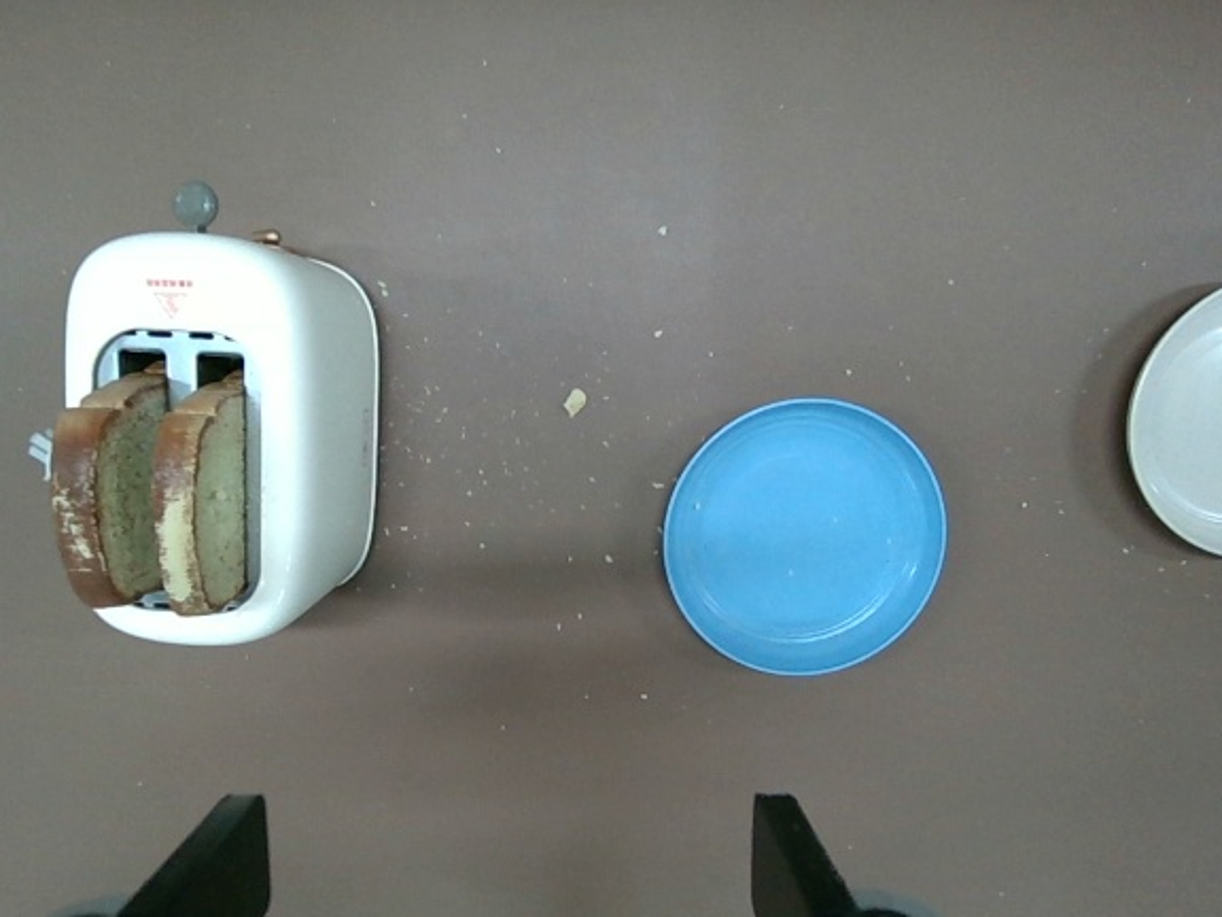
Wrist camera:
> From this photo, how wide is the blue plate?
0.199 metres
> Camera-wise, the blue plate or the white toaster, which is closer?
The white toaster
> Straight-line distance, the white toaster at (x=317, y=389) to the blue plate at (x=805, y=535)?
0.350 metres
